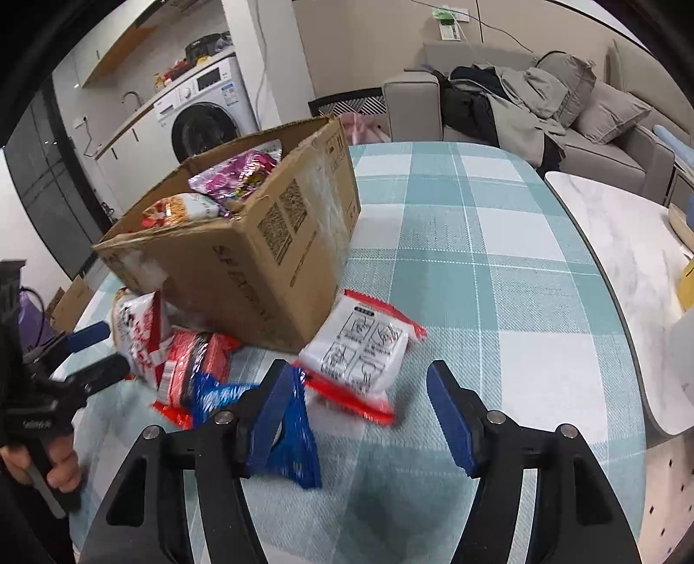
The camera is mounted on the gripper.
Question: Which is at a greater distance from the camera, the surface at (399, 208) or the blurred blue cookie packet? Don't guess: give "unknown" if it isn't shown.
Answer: The surface at (399, 208)

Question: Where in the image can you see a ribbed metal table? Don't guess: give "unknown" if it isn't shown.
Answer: unknown

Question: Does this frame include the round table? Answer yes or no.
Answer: Yes

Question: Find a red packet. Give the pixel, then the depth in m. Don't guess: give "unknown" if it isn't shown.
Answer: (191, 360), 0.140 m

